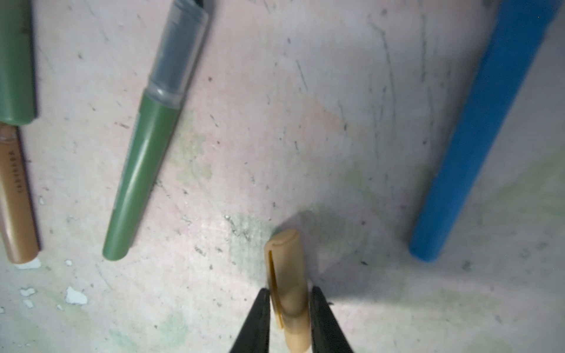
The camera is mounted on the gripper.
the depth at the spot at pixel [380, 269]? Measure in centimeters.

about 8.8 cm

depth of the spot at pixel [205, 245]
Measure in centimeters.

about 9.6 cm

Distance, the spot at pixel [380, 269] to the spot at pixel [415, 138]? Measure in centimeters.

about 5.3 cm

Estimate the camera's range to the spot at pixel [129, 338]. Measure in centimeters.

about 12.7 cm

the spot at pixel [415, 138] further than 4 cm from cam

yes

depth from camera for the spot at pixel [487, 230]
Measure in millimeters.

about 77 mm

